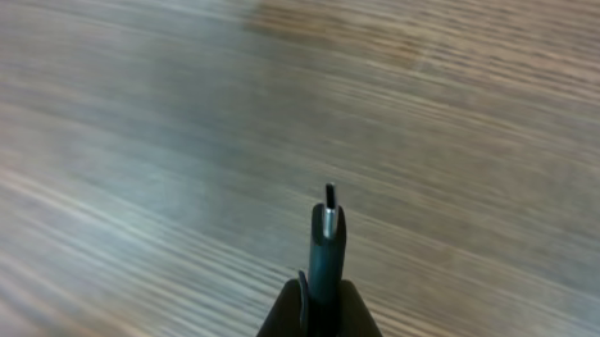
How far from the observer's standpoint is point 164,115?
24.0 centimetres

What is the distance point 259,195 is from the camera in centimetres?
23.1

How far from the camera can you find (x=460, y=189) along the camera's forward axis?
19.0 cm

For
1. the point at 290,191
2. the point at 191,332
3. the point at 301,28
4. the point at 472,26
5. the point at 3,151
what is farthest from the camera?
the point at 3,151

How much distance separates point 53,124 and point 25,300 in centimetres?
15.4

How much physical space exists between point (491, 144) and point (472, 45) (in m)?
0.044

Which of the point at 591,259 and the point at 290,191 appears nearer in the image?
the point at 591,259

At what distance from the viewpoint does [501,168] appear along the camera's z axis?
0.181 metres

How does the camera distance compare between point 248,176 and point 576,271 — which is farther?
point 248,176

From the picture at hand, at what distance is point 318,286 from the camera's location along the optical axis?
82 millimetres

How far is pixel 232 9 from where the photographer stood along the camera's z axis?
20.7cm

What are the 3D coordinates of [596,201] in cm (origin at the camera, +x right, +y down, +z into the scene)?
(12.7, 1.4, 17.1)

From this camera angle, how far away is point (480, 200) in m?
0.188

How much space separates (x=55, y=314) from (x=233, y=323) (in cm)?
15.7

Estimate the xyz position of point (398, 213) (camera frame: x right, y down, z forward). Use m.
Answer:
(0.049, 0.022, 0.205)

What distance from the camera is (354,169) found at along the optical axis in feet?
0.679

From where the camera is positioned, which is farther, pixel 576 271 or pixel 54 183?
pixel 54 183

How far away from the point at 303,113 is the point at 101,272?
0.190 m

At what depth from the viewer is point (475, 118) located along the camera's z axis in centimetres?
17.9

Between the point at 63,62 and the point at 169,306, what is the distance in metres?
0.168

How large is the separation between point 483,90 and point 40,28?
257mm

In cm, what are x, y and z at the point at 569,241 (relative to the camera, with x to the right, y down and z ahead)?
(12.0, 3.2, 17.9)

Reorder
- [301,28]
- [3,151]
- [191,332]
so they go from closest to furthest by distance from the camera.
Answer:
[301,28]
[191,332]
[3,151]
